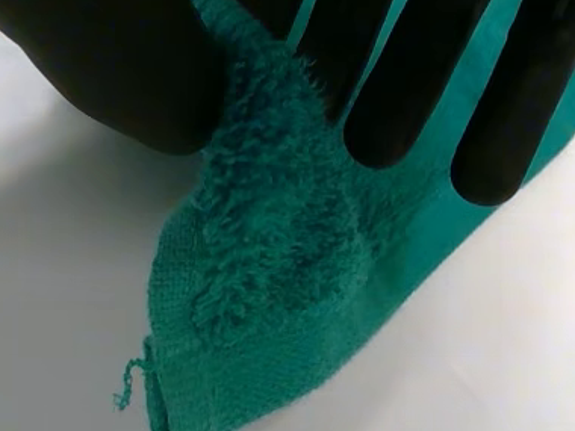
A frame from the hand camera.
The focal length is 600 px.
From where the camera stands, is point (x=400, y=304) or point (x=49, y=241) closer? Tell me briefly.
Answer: Of point (x=400, y=304) and point (x=49, y=241), the lower depth value goes to point (x=49, y=241).
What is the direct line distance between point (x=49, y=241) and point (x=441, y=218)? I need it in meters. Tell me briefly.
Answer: The actual distance between point (x=49, y=241) and point (x=441, y=218) is close to 0.127 m.
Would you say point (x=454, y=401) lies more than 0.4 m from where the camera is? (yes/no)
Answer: No.
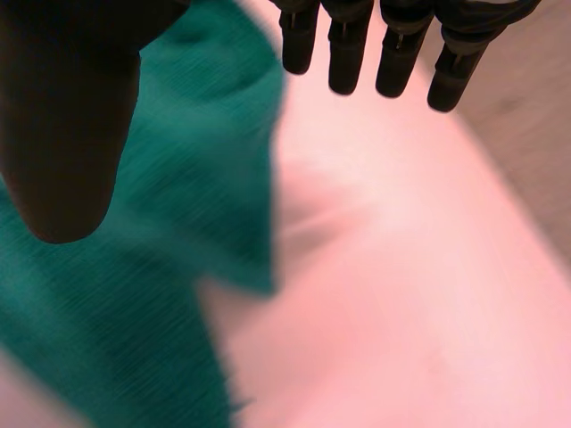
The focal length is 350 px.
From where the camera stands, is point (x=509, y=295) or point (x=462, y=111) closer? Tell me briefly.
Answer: Of point (x=509, y=295) and point (x=462, y=111), the lower depth value goes to point (x=509, y=295).
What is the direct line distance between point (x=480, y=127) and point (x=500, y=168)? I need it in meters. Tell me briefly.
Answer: The actual distance between point (x=480, y=127) and point (x=500, y=168) is close to 0.075 m.
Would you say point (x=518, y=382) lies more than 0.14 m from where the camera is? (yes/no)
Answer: Yes.
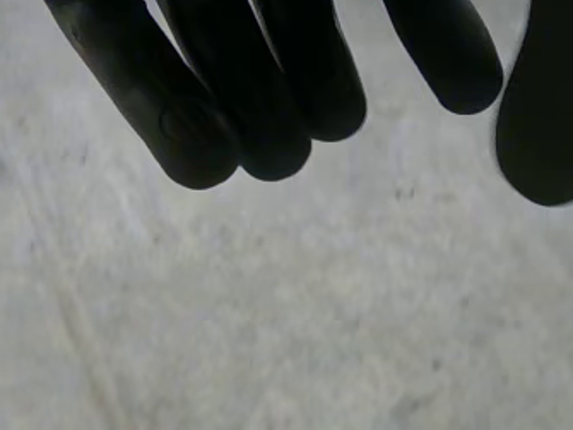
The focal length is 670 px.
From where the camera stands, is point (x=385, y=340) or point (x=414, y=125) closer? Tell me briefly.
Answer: Of point (x=385, y=340) and point (x=414, y=125), the lower depth value goes to point (x=385, y=340).
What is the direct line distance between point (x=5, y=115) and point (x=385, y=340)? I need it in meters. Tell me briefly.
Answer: The actual distance between point (x=5, y=115) and point (x=385, y=340) is close to 0.560 m.
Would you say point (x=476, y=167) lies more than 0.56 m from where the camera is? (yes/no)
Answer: Yes.
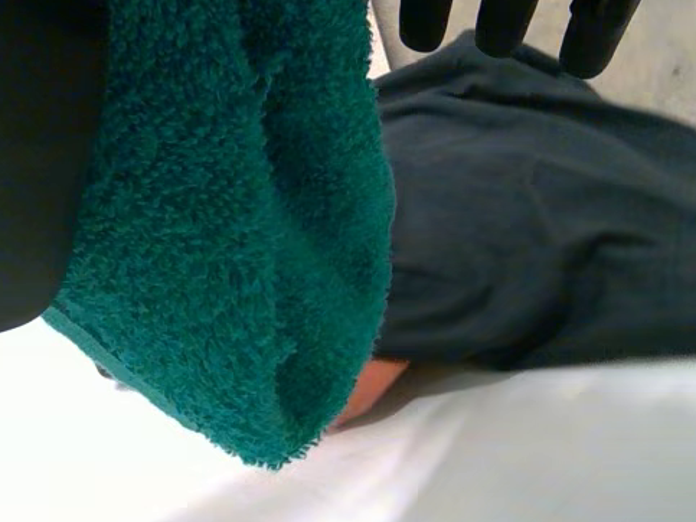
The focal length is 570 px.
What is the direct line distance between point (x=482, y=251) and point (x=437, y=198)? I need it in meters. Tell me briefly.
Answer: The actual distance between point (x=482, y=251) and point (x=437, y=198) is close to 0.050 m.
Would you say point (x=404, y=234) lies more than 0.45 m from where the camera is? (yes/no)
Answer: No.
